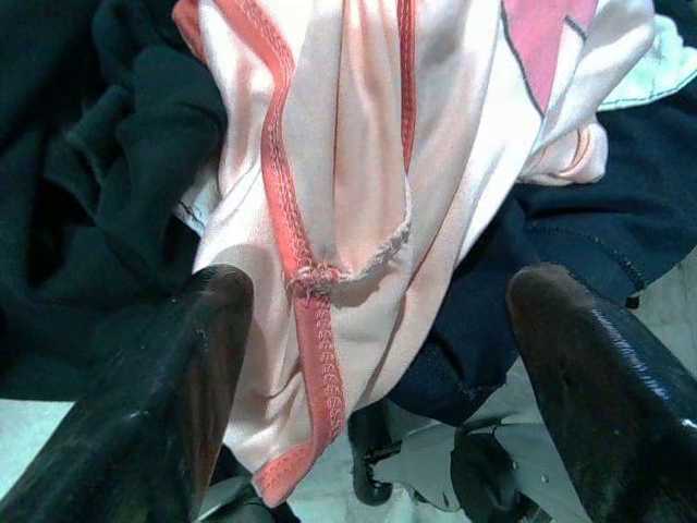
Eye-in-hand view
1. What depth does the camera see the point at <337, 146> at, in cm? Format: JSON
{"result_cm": 12.0}
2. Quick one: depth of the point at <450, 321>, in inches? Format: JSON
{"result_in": 6.2}
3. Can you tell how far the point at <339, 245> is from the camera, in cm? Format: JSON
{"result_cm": 12.3}
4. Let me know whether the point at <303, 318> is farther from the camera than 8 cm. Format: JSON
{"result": true}
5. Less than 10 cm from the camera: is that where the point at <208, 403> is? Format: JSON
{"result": true}
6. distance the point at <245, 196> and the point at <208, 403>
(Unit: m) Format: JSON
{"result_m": 0.055}
